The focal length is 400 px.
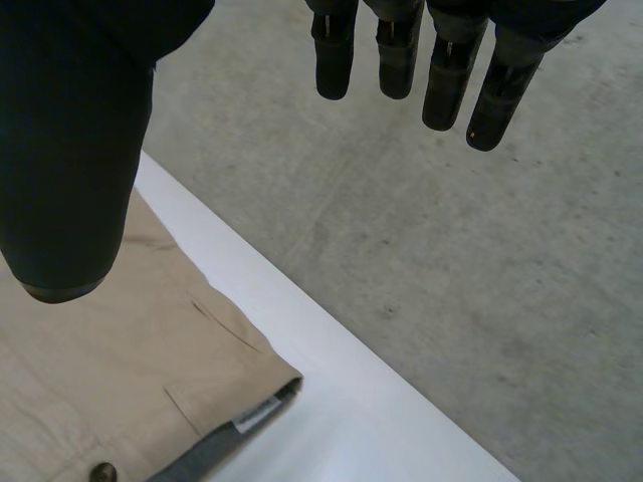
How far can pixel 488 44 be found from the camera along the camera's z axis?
0.606 meters

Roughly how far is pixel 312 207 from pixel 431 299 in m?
0.266

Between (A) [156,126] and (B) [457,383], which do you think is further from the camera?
(A) [156,126]

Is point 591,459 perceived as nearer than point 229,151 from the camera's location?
Yes

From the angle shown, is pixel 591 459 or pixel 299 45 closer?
pixel 591 459

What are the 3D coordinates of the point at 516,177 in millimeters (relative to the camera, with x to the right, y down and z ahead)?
(303, -92, 599)

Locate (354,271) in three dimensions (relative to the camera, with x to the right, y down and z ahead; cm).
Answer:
(6.4, 6.0, 70.7)

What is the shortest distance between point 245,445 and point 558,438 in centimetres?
49.4

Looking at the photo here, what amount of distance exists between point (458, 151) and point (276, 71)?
1.231 ft

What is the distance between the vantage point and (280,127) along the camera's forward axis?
2.484ft

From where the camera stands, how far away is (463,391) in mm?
637

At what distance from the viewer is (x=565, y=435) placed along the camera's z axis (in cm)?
58.3

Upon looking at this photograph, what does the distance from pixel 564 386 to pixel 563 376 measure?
1.5 centimetres

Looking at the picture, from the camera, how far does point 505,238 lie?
60.7cm

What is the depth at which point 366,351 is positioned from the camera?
26.66 inches

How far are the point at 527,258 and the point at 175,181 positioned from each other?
69.3 cm

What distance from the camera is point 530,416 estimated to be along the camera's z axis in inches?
23.62

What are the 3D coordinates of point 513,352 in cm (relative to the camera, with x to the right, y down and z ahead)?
(30.2, 17.8, 60.7)

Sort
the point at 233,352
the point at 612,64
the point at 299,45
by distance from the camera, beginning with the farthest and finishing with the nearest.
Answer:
the point at 299,45, the point at 612,64, the point at 233,352

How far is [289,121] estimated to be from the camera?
0.749 m

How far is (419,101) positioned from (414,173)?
0.118 metres

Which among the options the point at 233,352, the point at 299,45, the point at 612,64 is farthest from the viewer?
the point at 299,45

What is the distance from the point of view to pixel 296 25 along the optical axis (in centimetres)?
73.8
